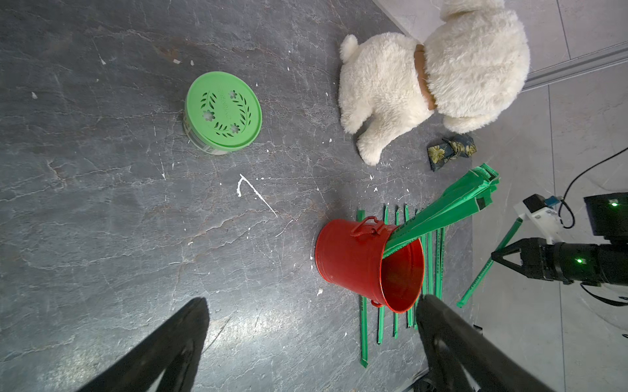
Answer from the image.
How far are the pincers' tips from the small round green-lidded jar?
Answer:
0.178 meters.
